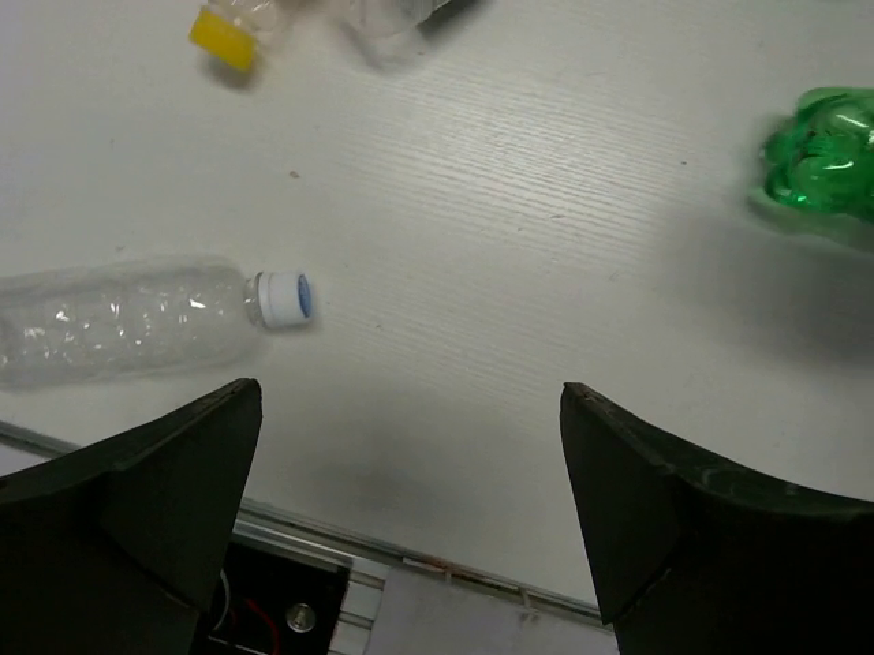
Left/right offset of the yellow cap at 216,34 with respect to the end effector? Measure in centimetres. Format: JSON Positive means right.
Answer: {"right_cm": -10.7}
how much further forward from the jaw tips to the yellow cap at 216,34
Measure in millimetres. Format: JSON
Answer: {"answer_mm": 216}
